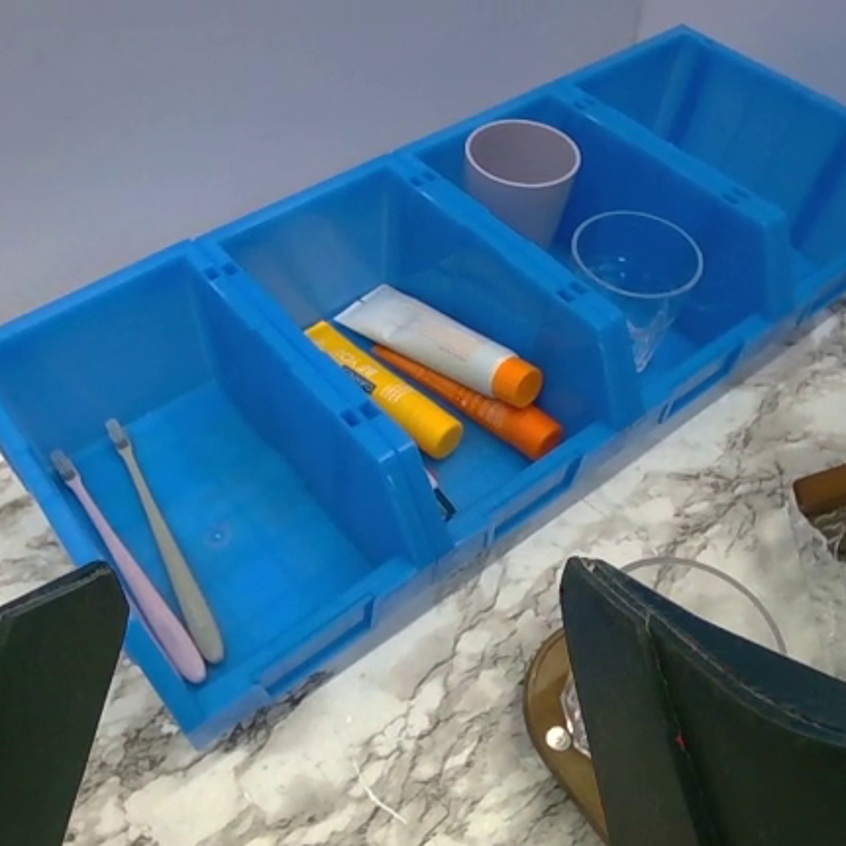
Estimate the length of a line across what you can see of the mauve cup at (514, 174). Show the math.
Physical size ≈ 7.7 cm
Endpoints: (466, 157), (568, 194)
Apparent size = √((568 - 466)² + (194 - 157)²) = 109 px
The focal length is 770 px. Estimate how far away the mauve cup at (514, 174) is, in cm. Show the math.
Distance = focal length × physical size / apparent size = 770 × 7.7 / 109 = 54.4 cm
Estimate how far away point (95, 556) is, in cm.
34.4
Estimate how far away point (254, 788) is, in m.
0.39
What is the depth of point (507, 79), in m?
0.70
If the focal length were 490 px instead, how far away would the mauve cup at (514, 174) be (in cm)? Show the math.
Distance = focal length × physical size / apparent size = 490 × 7.7 / 109 = 34.6 cm
